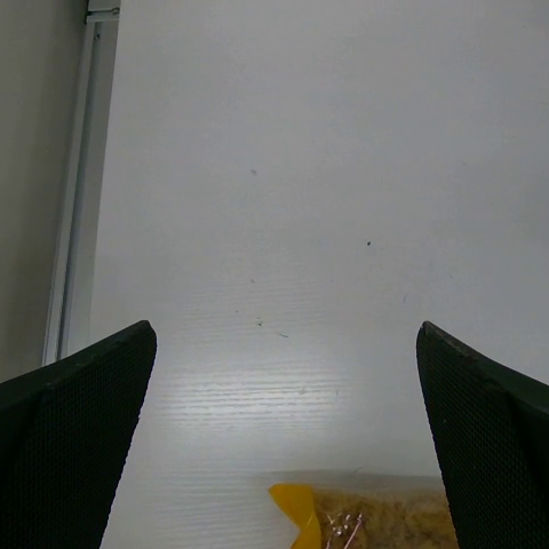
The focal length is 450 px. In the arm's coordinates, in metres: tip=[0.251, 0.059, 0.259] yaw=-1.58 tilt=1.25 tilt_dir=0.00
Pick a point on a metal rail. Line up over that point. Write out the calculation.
Metal rail: at (81, 183)
Going straight down, the gripper lands at: (297, 404)
Error right in the image ≈ -0.227 m
Error up in the image ≈ 0.219 m
Image right, in the arm's axes = (cos(yaw), sin(yaw)) = (cos(-1.58), sin(-1.58)) = (-0.009, -1.000)
Image up, in the arm's axes = (-sin(yaw), cos(yaw)) = (1.000, -0.009)
Move = error right · image right + error up · image up = -0.227 · (-0.009, -1.000) + 0.219 · (1.000, -0.009) = (0.221, 0.225) m
New position = tip + move = (0.251, 0.059) + (0.221, 0.225) = (0.472, 0.284) m
Length of the move = √(0.221² + 0.225²) = 0.315 m
Lined up to begin with (within 0.02 m)? 0.315 ≥ 0.02, so no
